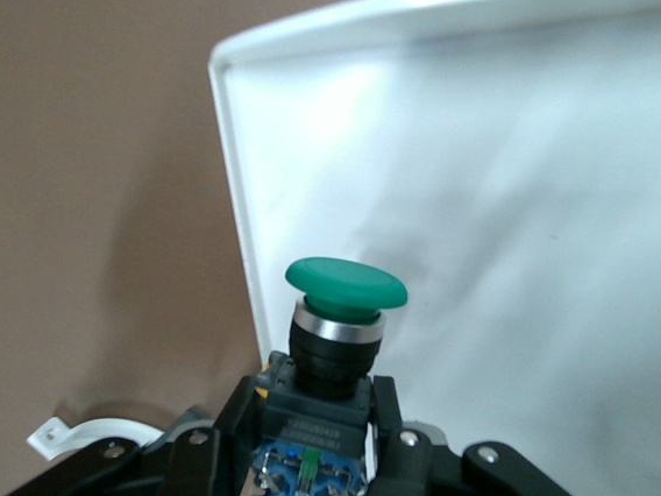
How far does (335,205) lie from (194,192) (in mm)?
94

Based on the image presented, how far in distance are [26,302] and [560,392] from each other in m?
0.380

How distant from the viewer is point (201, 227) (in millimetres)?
296

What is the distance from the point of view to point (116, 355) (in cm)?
34.7

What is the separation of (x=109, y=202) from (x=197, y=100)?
0.313 ft

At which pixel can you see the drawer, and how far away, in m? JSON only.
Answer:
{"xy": [532, 167], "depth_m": 0.232}

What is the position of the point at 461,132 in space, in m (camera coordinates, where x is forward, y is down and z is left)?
(0.235, -0.062, -0.070)

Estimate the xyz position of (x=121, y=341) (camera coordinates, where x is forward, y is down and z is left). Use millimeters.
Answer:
(341, 70, 155)

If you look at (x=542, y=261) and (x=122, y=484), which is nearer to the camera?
(x=122, y=484)

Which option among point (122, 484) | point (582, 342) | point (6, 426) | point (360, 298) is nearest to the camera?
point (122, 484)

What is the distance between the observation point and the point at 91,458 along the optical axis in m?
0.110

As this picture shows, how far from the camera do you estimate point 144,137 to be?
0.284 metres

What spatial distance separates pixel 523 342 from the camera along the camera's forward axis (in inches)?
10.24

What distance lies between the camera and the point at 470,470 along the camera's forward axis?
0.104 metres

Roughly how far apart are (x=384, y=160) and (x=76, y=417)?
1.079 ft

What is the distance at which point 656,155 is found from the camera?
0.217m

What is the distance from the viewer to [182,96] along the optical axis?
27.0cm

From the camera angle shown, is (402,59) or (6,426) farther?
(6,426)

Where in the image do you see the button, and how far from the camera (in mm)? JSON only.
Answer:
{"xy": [342, 284], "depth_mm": 134}
